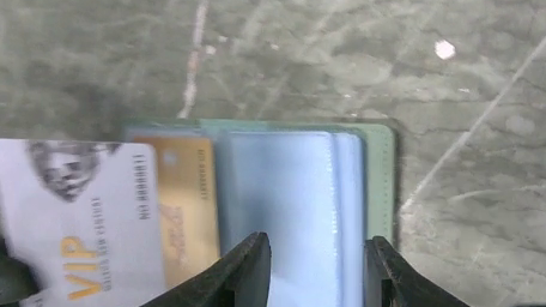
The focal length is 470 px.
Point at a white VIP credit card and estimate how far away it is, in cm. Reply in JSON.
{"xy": [77, 199], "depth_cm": 16.2}
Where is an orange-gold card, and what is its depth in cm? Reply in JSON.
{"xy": [183, 157], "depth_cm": 23.3}
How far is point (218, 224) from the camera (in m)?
0.233
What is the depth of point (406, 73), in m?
0.187
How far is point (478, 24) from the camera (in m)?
0.172
